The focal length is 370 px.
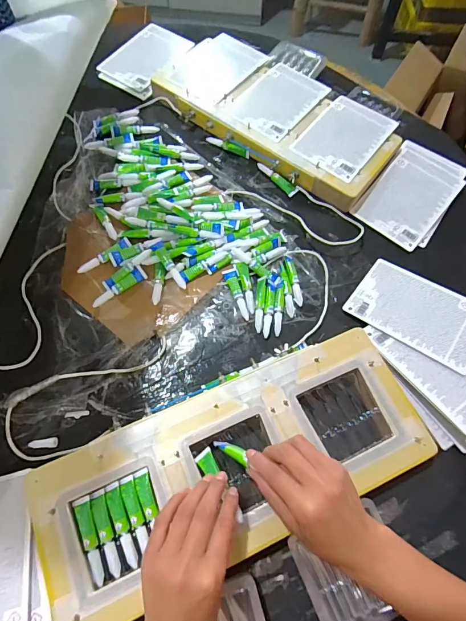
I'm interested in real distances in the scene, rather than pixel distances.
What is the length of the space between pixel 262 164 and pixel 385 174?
0.671 ft

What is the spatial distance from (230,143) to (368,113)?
24.1cm

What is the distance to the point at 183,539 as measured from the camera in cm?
31.0

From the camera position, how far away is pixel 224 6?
2.084m

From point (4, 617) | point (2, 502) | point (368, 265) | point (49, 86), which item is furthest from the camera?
point (368, 265)

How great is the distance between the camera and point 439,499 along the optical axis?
17.04 inches

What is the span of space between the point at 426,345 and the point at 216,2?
2.431 metres

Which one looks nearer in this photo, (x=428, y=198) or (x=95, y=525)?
(x=95, y=525)

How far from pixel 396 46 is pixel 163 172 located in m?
2.045

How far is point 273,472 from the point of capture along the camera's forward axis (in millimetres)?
342

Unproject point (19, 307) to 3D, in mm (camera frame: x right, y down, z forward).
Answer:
(-294, -4, 506)

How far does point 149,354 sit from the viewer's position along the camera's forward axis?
0.489 metres

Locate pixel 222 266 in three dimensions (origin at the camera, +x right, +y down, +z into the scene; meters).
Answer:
(-0.015, -0.063, 0.536)

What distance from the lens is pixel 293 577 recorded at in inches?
15.49

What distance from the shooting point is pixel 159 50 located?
72.8cm

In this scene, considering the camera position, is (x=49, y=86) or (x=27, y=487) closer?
(x=27, y=487)

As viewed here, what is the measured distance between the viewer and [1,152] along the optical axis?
40.3 cm

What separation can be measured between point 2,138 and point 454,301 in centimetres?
59.8

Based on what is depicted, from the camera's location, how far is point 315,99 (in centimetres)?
64.1

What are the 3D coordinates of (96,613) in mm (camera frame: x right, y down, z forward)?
(-130, 289, 351)

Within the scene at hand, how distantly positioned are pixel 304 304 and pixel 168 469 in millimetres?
279

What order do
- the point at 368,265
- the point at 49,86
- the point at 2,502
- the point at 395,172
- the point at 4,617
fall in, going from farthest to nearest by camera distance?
the point at 395,172, the point at 368,265, the point at 49,86, the point at 2,502, the point at 4,617

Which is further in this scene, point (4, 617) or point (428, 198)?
point (428, 198)
